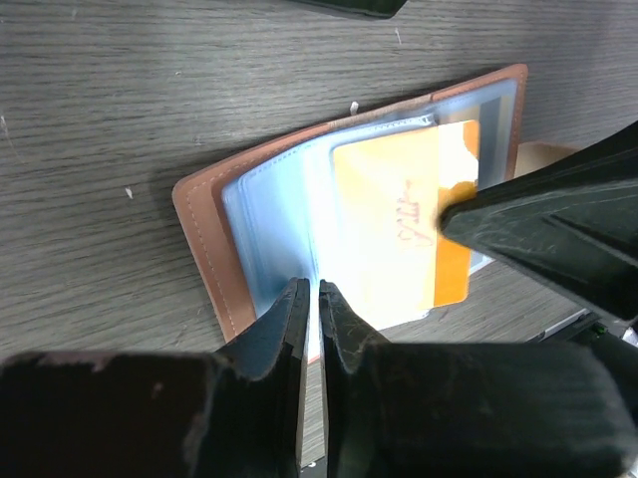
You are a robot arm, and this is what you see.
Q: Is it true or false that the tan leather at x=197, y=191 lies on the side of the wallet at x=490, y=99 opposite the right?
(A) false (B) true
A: (B)
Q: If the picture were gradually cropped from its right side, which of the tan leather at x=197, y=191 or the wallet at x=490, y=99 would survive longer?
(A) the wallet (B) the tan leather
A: (B)
